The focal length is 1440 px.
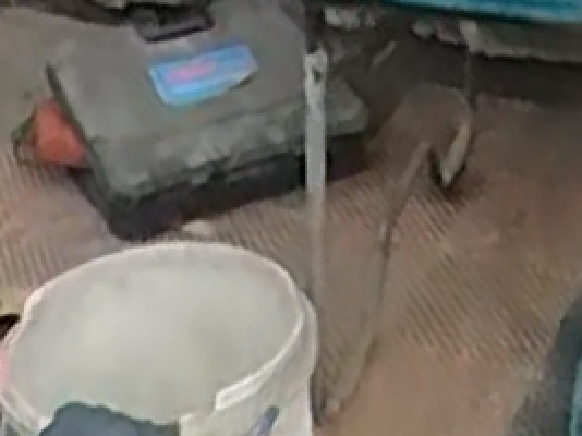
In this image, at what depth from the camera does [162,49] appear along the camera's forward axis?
2.191 metres

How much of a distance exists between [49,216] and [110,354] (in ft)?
1.664

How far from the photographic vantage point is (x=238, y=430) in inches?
50.45

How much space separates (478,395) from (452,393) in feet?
0.106

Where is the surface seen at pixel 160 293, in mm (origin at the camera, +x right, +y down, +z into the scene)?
(-139, 80, 1547)

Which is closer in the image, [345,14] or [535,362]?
[345,14]

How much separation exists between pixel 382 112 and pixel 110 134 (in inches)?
18.76

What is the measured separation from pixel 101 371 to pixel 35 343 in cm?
7.7

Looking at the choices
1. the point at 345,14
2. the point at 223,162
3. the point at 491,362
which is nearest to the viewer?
the point at 345,14

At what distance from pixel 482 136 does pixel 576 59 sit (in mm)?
265

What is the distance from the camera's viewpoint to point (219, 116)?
208.2 centimetres

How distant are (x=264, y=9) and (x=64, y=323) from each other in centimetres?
63.3

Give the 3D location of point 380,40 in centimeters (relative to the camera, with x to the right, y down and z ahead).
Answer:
(8.4, -16.7, 135.0)

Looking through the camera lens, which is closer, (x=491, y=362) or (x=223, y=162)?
(x=491, y=362)

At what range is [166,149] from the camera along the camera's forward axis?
6.668ft

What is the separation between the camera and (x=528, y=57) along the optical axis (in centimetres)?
232.4

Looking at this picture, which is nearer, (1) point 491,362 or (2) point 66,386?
(2) point 66,386

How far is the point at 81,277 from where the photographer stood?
1.538 m

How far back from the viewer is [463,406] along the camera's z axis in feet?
5.654

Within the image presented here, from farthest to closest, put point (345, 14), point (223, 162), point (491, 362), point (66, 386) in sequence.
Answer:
point (223, 162) > point (491, 362) > point (66, 386) > point (345, 14)

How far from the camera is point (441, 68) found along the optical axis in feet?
7.344

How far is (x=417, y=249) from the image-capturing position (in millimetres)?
1968

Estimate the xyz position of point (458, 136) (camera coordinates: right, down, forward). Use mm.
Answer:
(248, -121, 2121)
